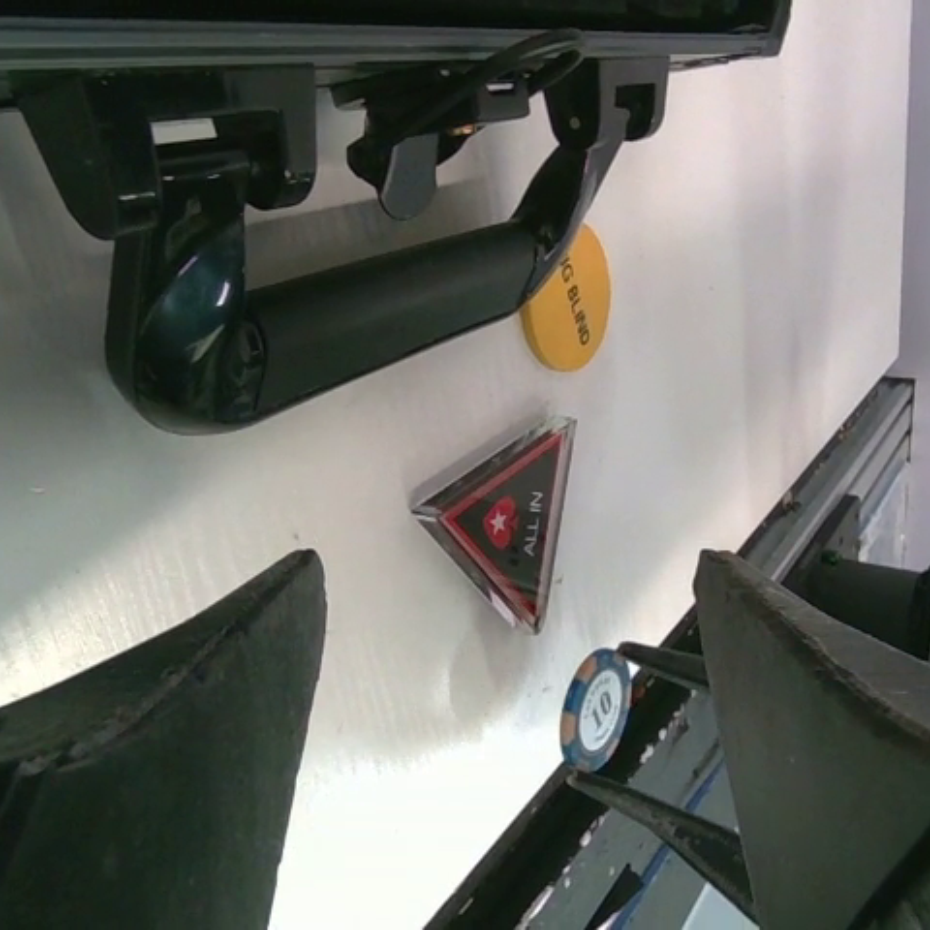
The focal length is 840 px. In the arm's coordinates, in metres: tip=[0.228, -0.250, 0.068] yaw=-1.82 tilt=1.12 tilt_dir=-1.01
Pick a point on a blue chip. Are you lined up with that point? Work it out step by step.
Blue chip: pixel (597, 692)
Where the gripper would land, going straight down: (280, 522)
Offset right in the image ≈ 0.100 m
Offset up in the image ≈ -0.073 m
Image right, in the arm's axes = (cos(yaw), sin(yaw)) = (cos(-1.82), sin(-1.82)) = (-0.247, -0.969)
Image up, in the arm's axes = (-sin(yaw), cos(yaw)) = (0.969, -0.247)
Move = offset right × image right + offset up × image up = 0.100 × (-0.247, -0.969) + (-0.073) × (0.969, -0.247) = (-0.095, -0.079) m
New position = tip + move = (0.228, -0.250) + (-0.095, -0.079) = (0.133, -0.329) m
Length of the move = √((-0.095)² + (-0.079)²) = 0.124 m
Lined up (within 0.02 m)? 0.124 ≥ 0.02, so no
